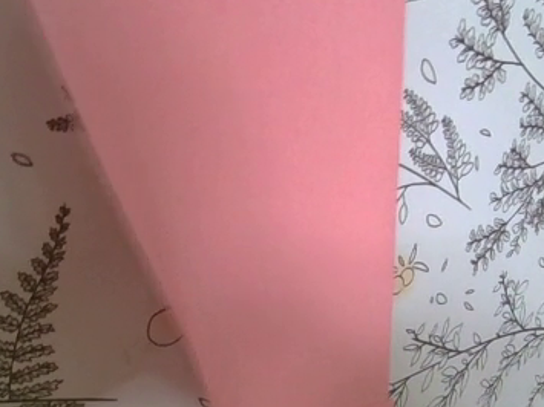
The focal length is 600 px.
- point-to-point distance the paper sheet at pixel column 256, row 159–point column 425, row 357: 84mm
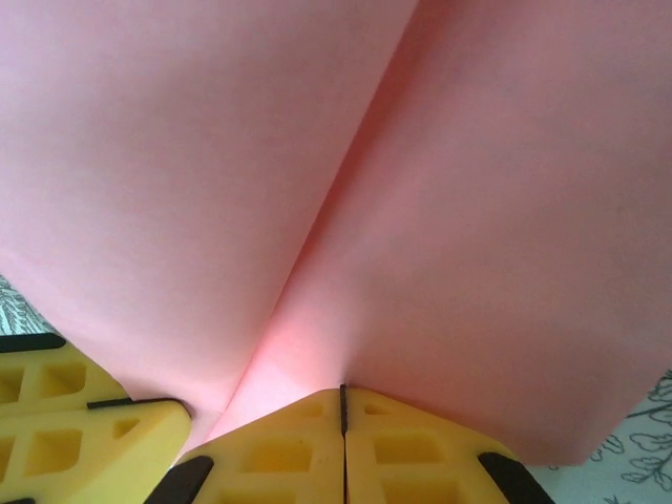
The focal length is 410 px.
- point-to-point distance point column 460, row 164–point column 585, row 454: 53mm
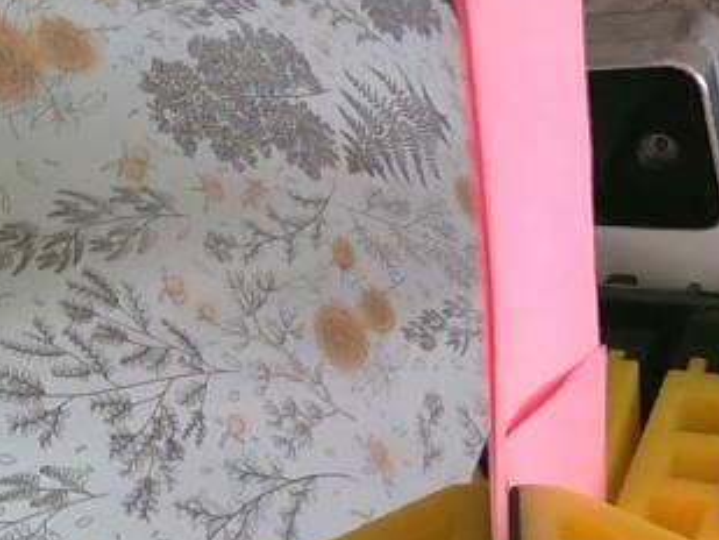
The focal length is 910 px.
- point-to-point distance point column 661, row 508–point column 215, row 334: 320mm
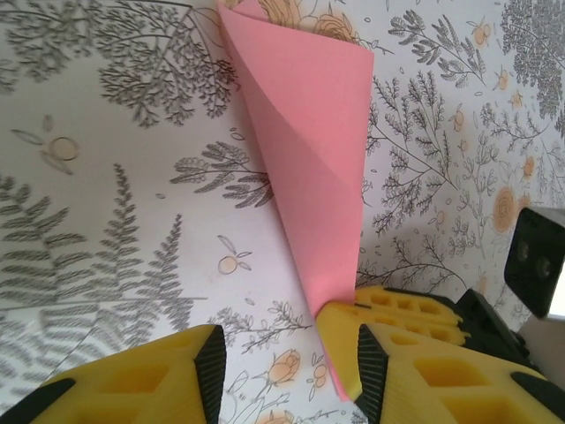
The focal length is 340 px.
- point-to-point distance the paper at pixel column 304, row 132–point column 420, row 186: 107mm
